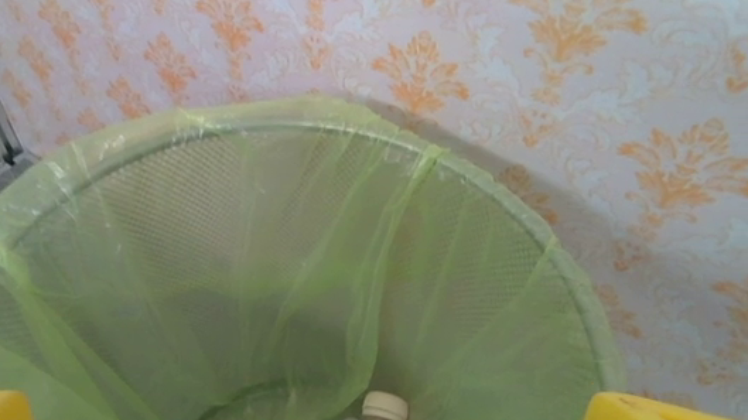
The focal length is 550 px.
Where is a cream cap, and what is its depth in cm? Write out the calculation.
Location: (379, 405)
Edges: (363, 400), (408, 413)
Size in the image = √((408 - 363)² + (413 - 400)²) = 47 px
Real size ≈ 3.1 cm
Distance from the camera = focal length × real size / size in the image = 550 × 3.1 / 47 = 36.3 cm
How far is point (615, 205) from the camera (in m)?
0.297
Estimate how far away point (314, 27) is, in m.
0.341
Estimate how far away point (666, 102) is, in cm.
25.0
